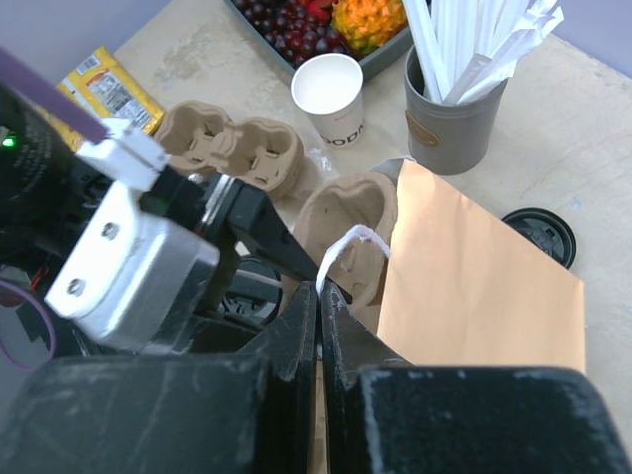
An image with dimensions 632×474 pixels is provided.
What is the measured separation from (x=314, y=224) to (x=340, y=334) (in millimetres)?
211

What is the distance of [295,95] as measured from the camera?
0.49 m

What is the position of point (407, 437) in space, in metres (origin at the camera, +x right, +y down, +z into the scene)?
(0.007, 0.015, 0.029)

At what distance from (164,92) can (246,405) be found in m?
0.76

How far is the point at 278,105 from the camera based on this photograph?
2.054 feet

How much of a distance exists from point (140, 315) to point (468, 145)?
1.421 feet

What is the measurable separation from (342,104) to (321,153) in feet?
0.32

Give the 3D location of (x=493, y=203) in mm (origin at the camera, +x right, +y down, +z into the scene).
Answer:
(228, -43, 499)

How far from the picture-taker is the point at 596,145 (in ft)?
1.60

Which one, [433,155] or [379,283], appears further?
[433,155]

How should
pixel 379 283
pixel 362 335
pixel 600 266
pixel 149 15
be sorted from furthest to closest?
pixel 149 15 → pixel 600 266 → pixel 379 283 → pixel 362 335

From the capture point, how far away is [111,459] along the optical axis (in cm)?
2.9

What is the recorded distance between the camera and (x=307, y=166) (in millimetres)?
581

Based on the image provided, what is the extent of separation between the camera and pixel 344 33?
0.54 meters

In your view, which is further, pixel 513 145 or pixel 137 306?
pixel 513 145

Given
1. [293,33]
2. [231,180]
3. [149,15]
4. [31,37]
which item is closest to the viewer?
[231,180]

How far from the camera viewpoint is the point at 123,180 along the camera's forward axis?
0.417 ft

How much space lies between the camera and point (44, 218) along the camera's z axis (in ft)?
0.60

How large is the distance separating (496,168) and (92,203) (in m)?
0.47

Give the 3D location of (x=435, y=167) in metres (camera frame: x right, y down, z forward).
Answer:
(0.157, -0.091, 0.515)

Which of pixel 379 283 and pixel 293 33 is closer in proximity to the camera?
pixel 379 283

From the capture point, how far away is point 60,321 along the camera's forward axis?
0.60 m

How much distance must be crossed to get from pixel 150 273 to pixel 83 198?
0.363 feet
